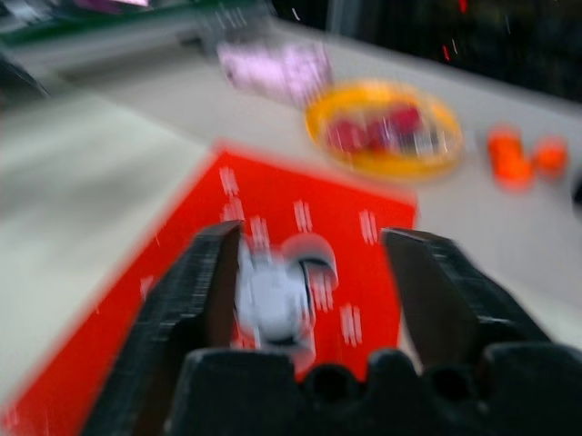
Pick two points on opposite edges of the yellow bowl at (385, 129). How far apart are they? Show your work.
Actual size ~ 18.2 cm
Endpoints: (305, 121), (462, 137)
Size in pixels = sqrt((462 - 305)**2 + (137 - 121)**2) = 158 px
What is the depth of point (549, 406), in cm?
5.0
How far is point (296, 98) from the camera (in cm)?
48.0
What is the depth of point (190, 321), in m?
0.06
